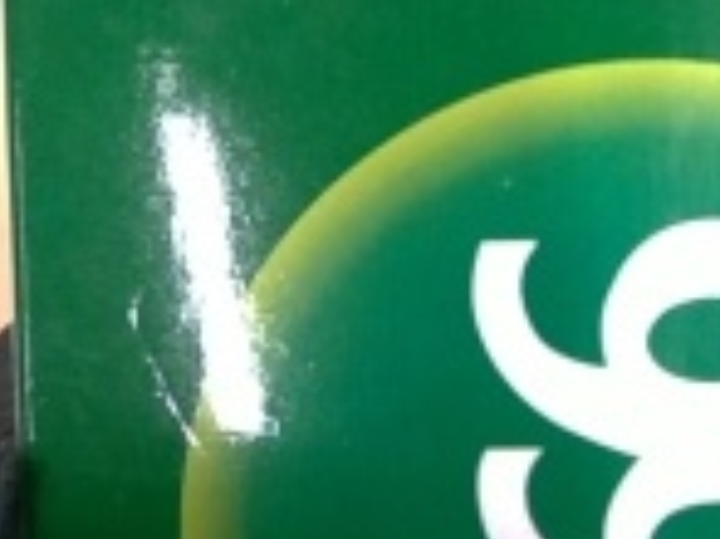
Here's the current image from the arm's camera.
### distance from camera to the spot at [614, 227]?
roughly 0.063 m

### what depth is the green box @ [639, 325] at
roughly 0.063 m

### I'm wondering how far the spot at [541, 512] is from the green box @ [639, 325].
roughly 0.013 m

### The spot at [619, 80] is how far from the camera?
roughly 0.062 m

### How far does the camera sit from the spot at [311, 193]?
roughly 0.066 m

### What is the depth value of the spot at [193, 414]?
roughly 0.069 m

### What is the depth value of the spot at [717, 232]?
roughly 0.062 m

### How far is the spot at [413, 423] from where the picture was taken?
roughly 0.066 m

